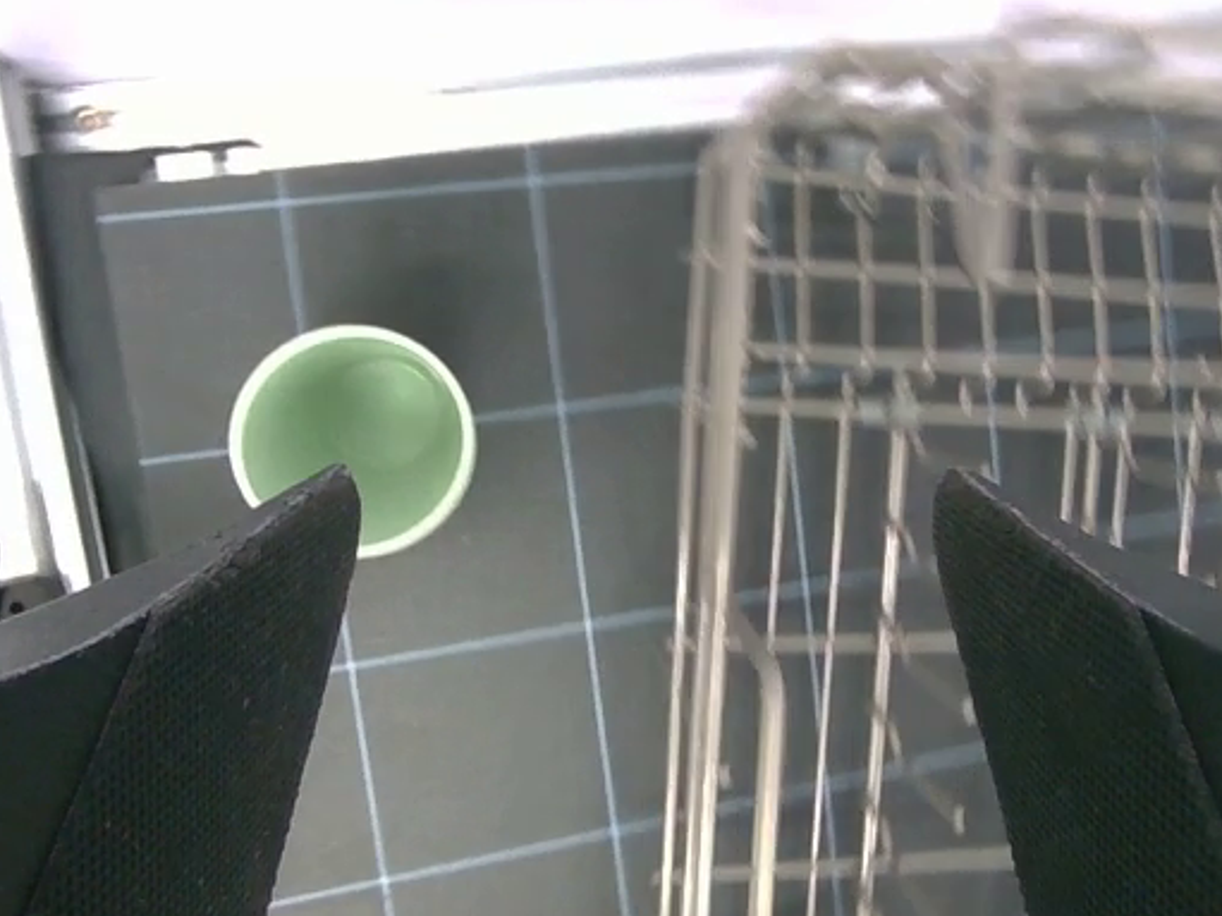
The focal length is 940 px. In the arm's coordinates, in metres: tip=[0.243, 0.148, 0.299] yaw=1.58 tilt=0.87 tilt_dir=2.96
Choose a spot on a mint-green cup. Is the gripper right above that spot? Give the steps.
Mint-green cup: pixel (357, 395)
Spot straight below the gripper: (513, 408)
Gap right in the image: about -0.069 m
Gap up in the image: about 0.007 m
Image right, in the arm's axes = (cos(yaw), sin(yaw)) = (cos(1.58), sin(1.58)) = (-0.009, 1.000)
Image up, in the arm's axes = (-sin(yaw), cos(yaw)) = (-1.000, -0.009)
Move = gap right * image right + gap up * image up = -0.069 * (-0.009, 1.000) + 0.007 * (-1.000, -0.009) = (-0.006, -0.069) m
Goal = tip + move = (0.243, 0.148) + (-0.006, -0.069) = (0.237, 0.079) m
Length of the move = sqrt((-0.006)^2 + (-0.069)^2) = 0.069 m
Lined up (within 0.02 m)? 0.069 >= 0.02, so no
